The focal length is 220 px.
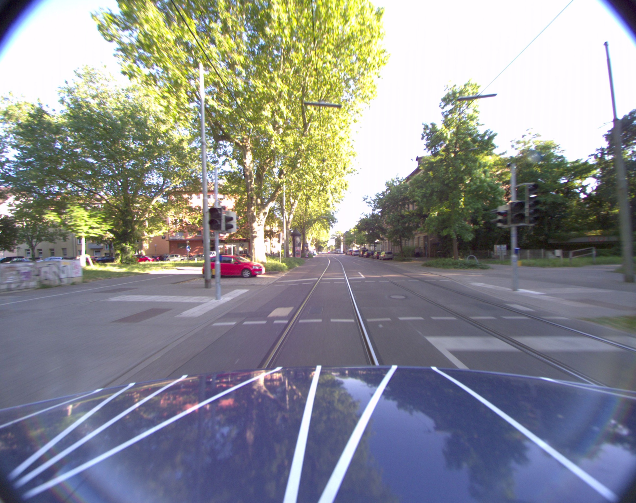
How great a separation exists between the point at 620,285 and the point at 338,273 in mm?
12493

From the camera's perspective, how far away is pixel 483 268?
15.7 meters

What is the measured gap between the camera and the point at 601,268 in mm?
13755

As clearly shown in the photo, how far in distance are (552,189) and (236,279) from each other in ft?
121

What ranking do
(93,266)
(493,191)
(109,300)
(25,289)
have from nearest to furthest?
(109,300) < (25,289) < (493,191) < (93,266)

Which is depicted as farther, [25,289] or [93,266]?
[93,266]

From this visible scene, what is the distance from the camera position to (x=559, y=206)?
1022 inches

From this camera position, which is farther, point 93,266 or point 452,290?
point 93,266

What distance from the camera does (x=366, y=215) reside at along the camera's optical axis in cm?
4518

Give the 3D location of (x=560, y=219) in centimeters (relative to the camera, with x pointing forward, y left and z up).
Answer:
(2831, -3061, 430)

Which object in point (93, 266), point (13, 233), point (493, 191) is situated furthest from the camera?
point (13, 233)

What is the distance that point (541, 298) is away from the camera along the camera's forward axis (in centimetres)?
695

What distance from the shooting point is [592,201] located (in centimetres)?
2850

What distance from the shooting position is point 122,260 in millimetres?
28853

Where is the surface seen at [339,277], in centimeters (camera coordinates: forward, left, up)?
(1322, -122, -138)

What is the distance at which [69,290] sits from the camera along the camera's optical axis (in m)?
10.1

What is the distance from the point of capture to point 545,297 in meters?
7.05

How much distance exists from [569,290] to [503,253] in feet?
49.7

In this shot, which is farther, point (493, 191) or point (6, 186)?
point (6, 186)

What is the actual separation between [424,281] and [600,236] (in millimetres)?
27266

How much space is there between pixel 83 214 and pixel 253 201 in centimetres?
1228

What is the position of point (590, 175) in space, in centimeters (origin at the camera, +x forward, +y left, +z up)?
(2578, -3127, 903)

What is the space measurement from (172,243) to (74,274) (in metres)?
45.8
